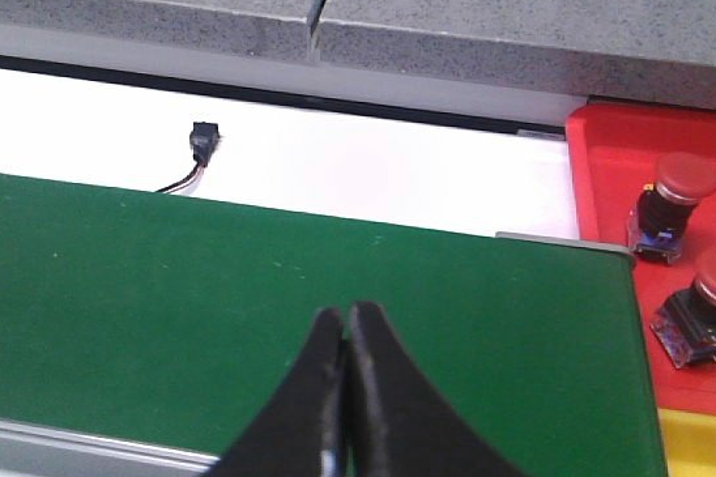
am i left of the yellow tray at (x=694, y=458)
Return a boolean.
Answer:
True
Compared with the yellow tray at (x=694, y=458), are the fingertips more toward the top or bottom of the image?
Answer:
Top
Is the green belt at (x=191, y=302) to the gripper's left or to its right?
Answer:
left
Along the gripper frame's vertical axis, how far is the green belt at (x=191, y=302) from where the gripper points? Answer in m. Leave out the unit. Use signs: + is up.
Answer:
-0.111
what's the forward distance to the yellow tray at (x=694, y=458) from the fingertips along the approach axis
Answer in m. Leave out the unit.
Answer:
0.183
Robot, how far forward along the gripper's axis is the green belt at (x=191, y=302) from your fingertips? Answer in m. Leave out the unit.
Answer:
0.202
